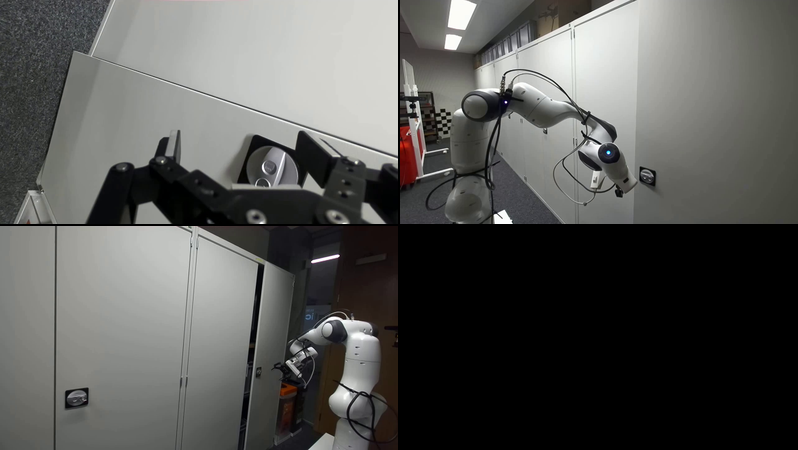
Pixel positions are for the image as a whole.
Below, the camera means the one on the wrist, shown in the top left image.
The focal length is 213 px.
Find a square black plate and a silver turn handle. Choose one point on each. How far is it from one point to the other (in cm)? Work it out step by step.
Square black plate: at (259, 141), depth: about 32.3 cm
Silver turn handle: at (274, 168), depth: about 29.6 cm
Difference across the image: about 3.5 cm
Depth difference = 32.3 - 29.6 = 2.7 cm
Total distance = sqrt(difference across the image^2 + depth difference^2) = sqrt(3.5^2 + 2.7^2) = 4.4 cm
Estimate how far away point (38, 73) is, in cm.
89.4
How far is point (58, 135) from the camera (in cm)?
92.5
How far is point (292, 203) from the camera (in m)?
0.081
